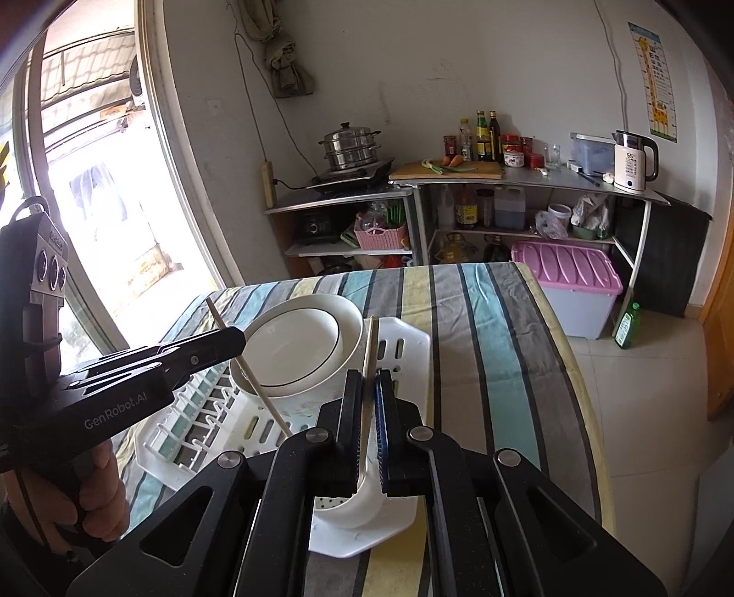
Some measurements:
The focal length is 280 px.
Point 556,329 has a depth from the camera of 31.4 cm.
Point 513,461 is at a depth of 6.2 cm.
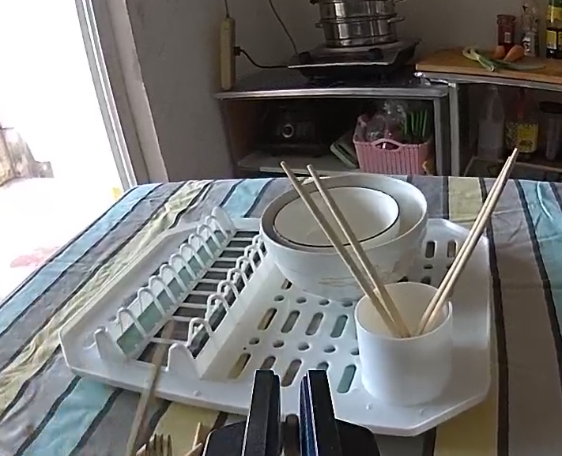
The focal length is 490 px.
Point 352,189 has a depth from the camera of 49.1 cm.
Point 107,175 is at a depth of 150.9 cm.
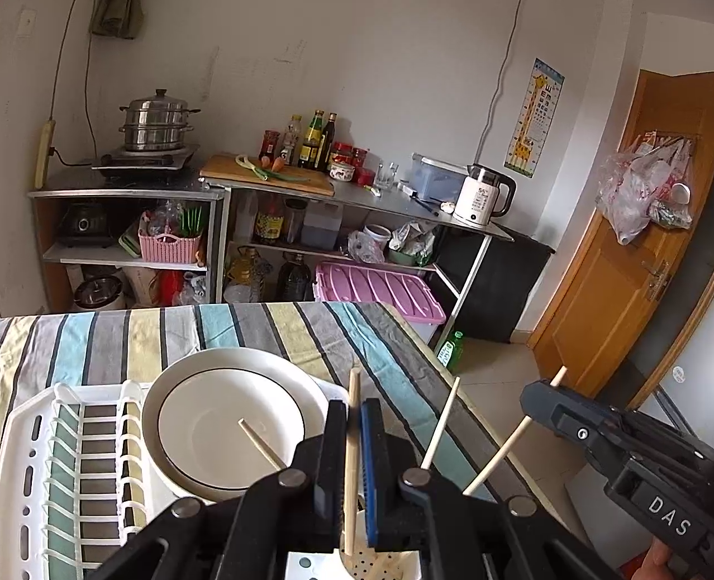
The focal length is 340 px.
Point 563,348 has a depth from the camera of 166.6 cm.
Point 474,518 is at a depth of 6.4 cm.
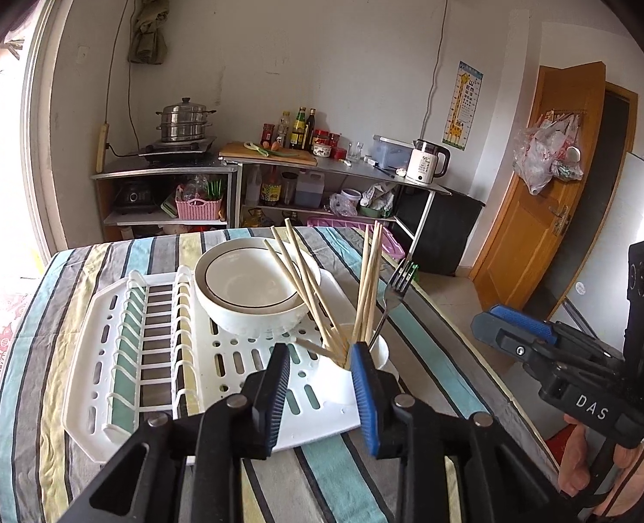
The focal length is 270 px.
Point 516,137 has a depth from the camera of 123.4 cm.
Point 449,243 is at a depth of 187.4 cm.
